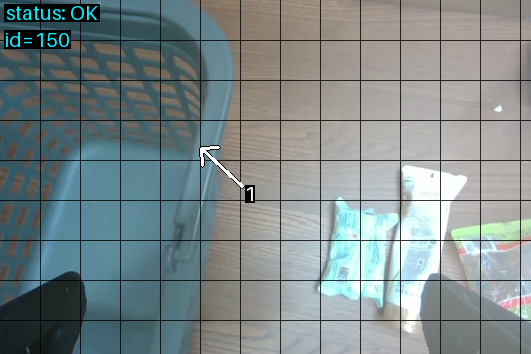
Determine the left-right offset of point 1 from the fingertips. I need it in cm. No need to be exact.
3 to the left
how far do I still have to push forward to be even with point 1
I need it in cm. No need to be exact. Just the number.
11
